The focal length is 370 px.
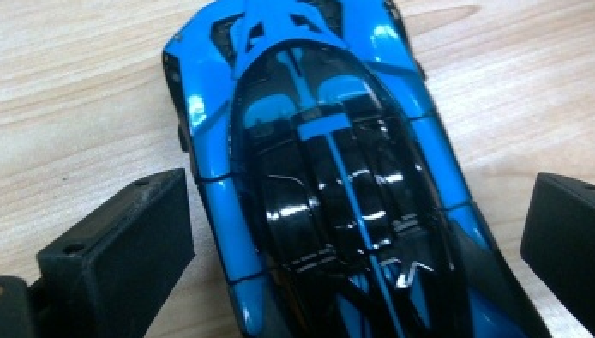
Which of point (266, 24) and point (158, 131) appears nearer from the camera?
point (266, 24)

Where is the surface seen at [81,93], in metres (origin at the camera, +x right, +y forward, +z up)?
(-0.070, 0.126, 0.025)

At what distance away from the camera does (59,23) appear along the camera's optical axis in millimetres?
135

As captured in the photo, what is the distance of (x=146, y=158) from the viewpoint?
0.389 feet

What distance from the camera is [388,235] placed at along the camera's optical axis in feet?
0.23

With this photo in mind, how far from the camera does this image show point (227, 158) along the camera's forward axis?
0.08 metres

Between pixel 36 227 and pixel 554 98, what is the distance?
0.17 metres

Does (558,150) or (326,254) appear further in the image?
(558,150)

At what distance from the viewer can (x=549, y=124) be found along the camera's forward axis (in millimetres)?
116

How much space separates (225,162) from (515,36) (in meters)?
0.11

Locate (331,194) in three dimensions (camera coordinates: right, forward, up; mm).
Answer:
(7, 71, -5)

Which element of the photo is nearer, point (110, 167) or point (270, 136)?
point (270, 136)

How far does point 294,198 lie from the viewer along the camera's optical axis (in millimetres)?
73

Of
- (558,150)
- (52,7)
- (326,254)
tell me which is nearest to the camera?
(326,254)

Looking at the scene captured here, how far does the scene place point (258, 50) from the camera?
8.5 cm

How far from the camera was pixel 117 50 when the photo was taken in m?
0.13

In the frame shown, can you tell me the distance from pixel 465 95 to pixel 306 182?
3.02 inches

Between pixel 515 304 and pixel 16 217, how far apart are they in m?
0.13

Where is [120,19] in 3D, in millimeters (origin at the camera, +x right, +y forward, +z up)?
(-61, 134, 52)

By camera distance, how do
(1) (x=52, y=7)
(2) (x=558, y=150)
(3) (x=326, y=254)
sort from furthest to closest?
(1) (x=52, y=7), (2) (x=558, y=150), (3) (x=326, y=254)

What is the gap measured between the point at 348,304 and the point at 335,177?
24mm

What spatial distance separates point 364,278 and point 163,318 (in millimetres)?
65

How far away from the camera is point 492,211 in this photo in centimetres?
10.9
